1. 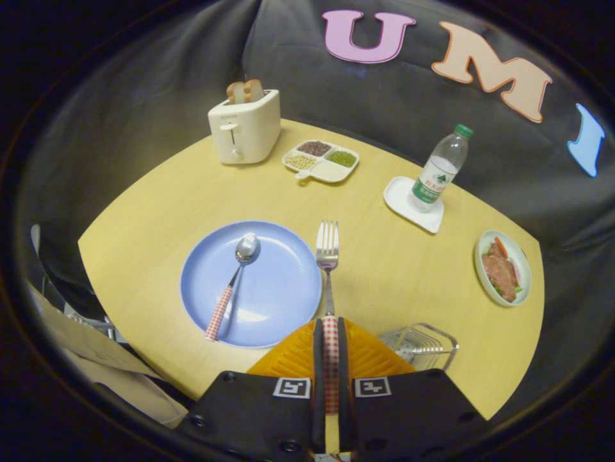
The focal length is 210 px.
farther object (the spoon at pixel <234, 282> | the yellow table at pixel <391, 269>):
The yellow table.
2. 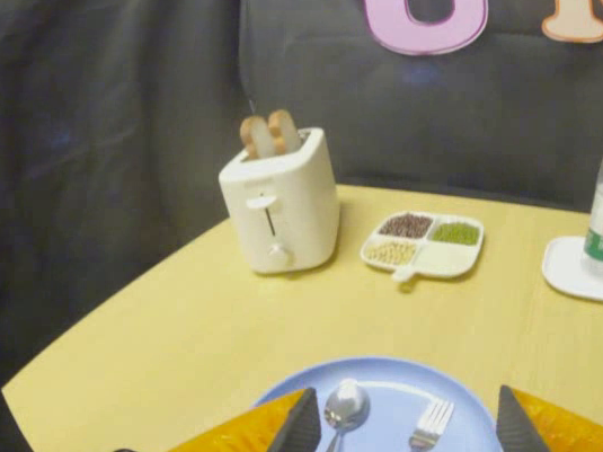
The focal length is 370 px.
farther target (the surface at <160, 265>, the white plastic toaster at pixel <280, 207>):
The surface at <160, 265>.
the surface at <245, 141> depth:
53.5 cm.
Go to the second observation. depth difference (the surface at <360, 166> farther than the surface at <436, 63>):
21.8 cm.
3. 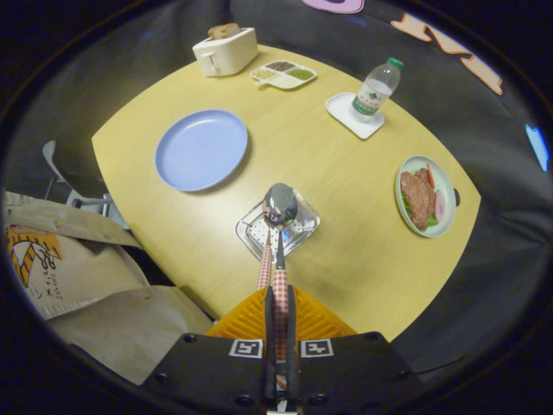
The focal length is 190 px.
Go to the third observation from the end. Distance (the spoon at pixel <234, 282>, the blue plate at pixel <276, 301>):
6.7 cm.
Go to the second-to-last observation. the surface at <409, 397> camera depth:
27.2 cm.
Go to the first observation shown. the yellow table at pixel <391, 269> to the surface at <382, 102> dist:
53.0 cm.
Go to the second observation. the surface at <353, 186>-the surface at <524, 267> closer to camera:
The surface at <524, 267>.
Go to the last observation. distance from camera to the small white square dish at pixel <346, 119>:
38.2 cm.
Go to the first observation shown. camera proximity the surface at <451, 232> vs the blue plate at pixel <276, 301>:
The blue plate at pixel <276, 301>.
